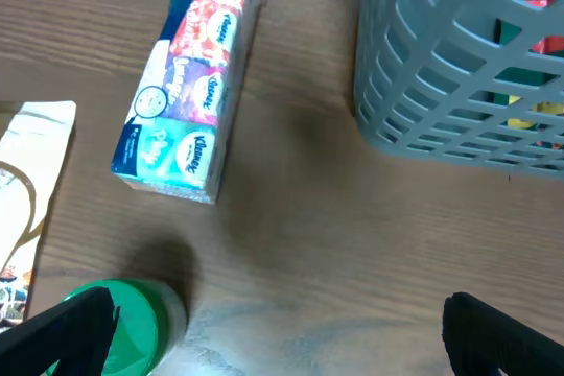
Should the TCP slide left or right to align with the long tissue pack located at [167, 162]? Answer in JSON. Answer: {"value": "left"}
How far must I push the gripper forward so the fingertips line up with the long tissue pack located at [167, 162] (meters)? No need to be exact. Answer in JSON. Answer: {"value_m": 0.17}
